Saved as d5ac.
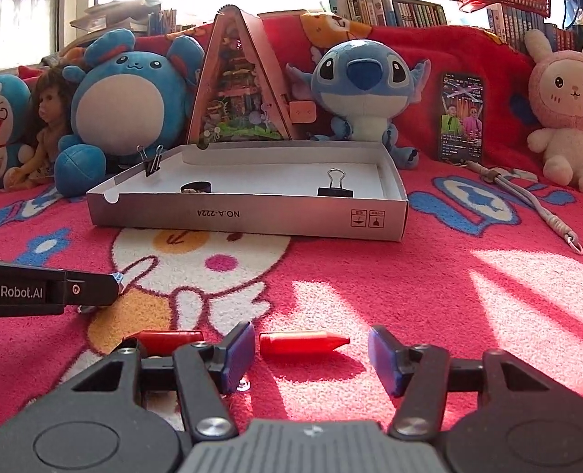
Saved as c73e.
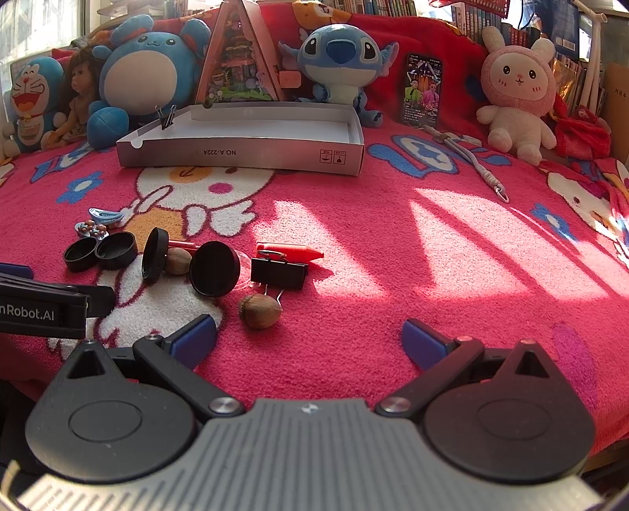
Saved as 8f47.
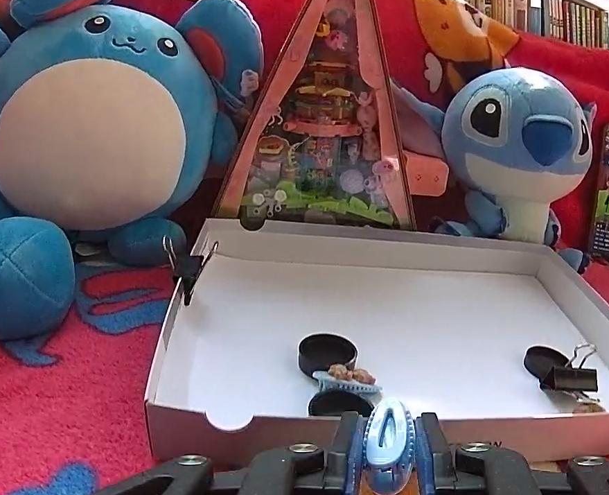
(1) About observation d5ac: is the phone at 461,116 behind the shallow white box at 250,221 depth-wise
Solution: yes
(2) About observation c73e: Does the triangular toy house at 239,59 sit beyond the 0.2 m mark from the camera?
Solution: yes
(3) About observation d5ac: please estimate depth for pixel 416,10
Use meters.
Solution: 0.501
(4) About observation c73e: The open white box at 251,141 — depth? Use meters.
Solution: 0.280
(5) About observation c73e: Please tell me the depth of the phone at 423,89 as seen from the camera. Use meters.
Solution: 0.488
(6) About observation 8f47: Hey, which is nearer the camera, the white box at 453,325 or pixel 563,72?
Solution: white box at 453,325
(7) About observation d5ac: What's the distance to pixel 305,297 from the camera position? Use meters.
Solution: 0.205
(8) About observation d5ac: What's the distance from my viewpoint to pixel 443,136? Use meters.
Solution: 0.495
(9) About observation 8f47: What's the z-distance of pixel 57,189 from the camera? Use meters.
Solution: 0.334
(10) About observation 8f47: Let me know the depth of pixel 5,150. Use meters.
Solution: 0.314
